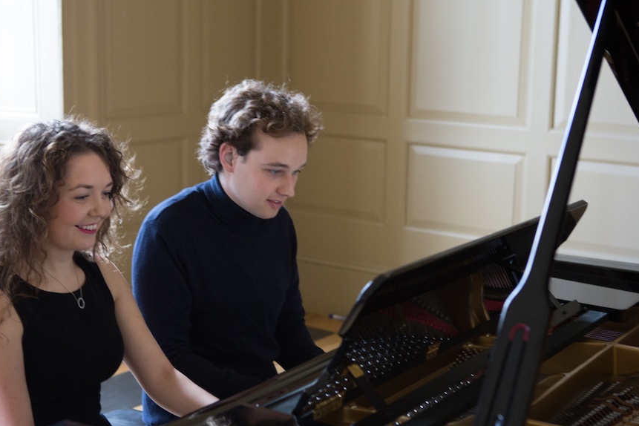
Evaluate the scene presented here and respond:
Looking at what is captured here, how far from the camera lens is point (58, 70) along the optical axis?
158 inches

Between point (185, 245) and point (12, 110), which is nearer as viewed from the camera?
point (185, 245)

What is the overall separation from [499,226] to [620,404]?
267 cm

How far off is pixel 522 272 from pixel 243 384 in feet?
2.07

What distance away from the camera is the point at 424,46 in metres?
4.51

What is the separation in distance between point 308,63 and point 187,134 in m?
0.72

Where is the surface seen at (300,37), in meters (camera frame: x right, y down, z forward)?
(-0.10, -0.89, 4.88)

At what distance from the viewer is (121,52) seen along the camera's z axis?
4.30 meters

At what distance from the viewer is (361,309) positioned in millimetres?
1342

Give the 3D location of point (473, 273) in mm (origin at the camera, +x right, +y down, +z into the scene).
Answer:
(300, 118, 1862)

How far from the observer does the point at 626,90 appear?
173 centimetres

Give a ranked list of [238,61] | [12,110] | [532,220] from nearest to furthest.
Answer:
[532,220], [12,110], [238,61]

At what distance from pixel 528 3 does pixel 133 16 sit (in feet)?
5.73

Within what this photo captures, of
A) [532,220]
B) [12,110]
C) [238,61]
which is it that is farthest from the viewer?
[238,61]

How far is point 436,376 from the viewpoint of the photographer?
168 cm

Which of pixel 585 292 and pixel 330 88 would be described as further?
pixel 330 88

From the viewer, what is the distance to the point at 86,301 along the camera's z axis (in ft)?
6.03

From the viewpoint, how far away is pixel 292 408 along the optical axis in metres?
1.45

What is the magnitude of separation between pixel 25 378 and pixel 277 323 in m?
0.76

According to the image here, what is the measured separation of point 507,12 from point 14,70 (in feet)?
7.07

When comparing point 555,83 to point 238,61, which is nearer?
point 555,83

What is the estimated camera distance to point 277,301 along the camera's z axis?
2258 millimetres

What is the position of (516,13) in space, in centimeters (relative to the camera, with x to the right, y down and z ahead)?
(86, -87, 422)
